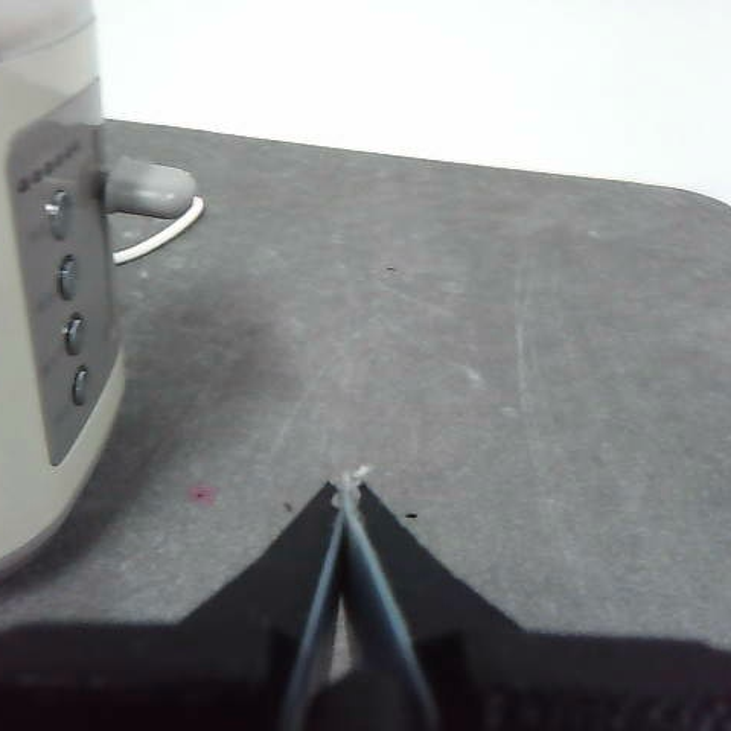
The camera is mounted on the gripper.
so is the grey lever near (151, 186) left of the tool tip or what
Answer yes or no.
yes
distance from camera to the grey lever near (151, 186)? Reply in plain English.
About 0.243 m from the camera.
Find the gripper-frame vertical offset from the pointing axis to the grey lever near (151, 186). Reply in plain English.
Nudge it 0.043 m up.
